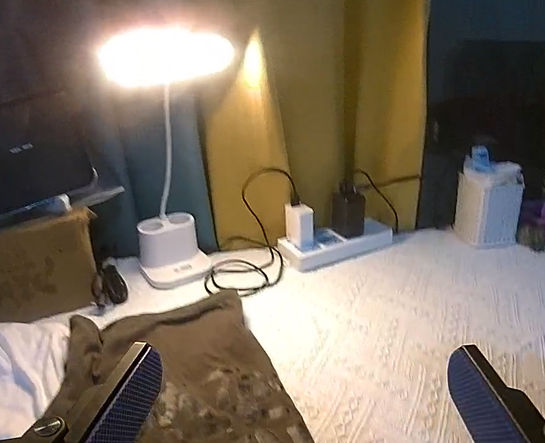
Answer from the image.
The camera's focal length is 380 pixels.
Prompt: hey which is further back, the spot at pixel <288, 26> or the spot at pixel <441, 29>
Tell me briefly.
Response: The farther one is the spot at pixel <441, 29>.

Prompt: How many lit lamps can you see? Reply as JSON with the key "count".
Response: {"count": 1}

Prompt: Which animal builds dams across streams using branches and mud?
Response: The beaver

Prompt: Kindly provide the distance between the bright lamp at <166, 55> and the olive shirt at <210, 429>. (Unit: cm) No need to be exact. Tell me briefly.
Response: That's roughly 40 cm.

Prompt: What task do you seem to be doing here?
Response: Probably handling or folding a garment

Prompt: Please determine whether the olive shirt at <210, 429> is closer to the camera than the yellow curtain at <308, 22>. Write 1 for yes and 0 for no.
Response: 1

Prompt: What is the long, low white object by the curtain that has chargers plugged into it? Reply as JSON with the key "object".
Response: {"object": "power strip"}

